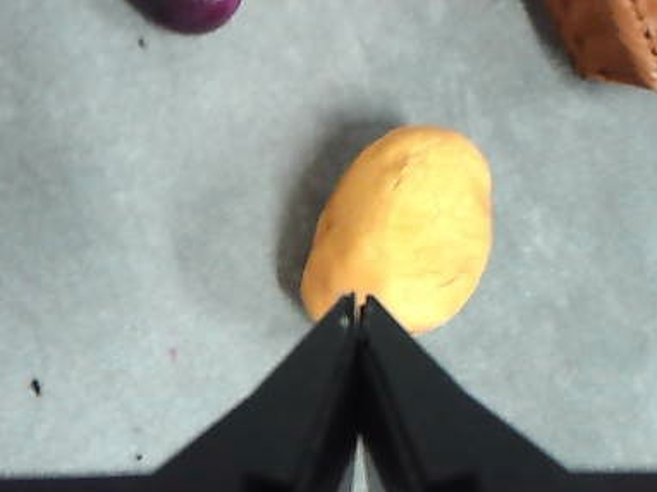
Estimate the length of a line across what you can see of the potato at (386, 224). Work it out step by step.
Real size ~ 6.3 cm
Edge pixels: (318, 216), (492, 238)
Size in pixels = sqrt((492 - 318)**2 + (238 - 216)**2) = 175 px
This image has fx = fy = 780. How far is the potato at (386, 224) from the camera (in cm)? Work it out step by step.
Distance = focal length * real size / size in pixels = 780 * 6.3 / 175 = 28.1 cm
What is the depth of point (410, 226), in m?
0.26
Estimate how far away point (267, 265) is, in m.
0.29
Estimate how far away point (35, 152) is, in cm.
25.2
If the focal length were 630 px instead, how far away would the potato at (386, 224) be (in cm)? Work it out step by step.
Distance = focal length * real size / size in pixels = 630 * 6.3 / 175 = 22.7 cm
